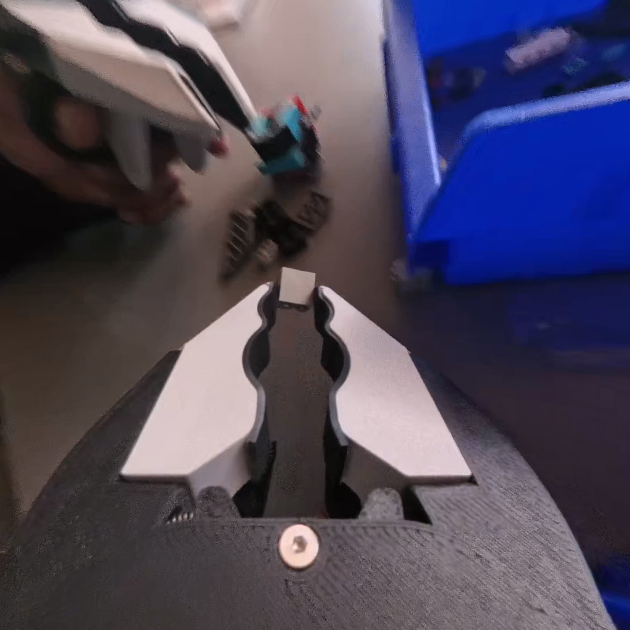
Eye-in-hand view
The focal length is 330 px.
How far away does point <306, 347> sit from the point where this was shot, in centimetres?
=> Roughly 18 centimetres
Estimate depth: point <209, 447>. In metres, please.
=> Roughly 0.07 metres
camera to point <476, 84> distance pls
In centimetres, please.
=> Roughly 21 centimetres
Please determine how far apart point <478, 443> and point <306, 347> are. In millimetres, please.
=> Roughly 115 millimetres
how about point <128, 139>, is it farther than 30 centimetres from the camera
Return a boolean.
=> False
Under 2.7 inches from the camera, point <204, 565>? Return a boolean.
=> True
